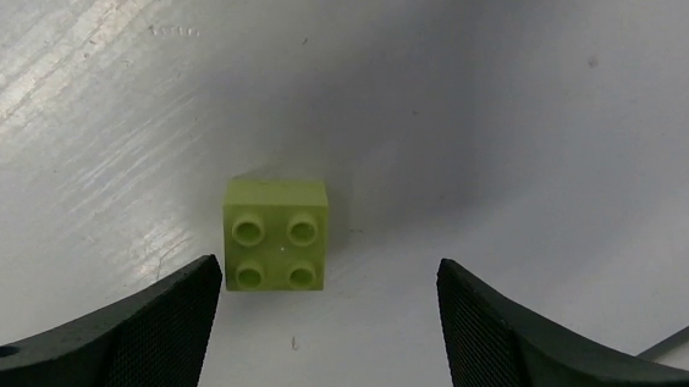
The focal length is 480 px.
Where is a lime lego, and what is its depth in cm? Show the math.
Pixel: (277, 235)
Endpoints: (275, 180), (275, 289)
Size in pixels = 289 - 180 = 109 px
Physical size ≈ 3.5 cm
Distance = focal length × physical size / size in pixels = 480 × 3.5 / 109 = 15.4 cm
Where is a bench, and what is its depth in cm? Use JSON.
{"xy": [544, 98], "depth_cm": 15.3}
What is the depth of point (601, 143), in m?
0.161
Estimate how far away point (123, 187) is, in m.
0.152
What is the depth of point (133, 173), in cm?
15.0
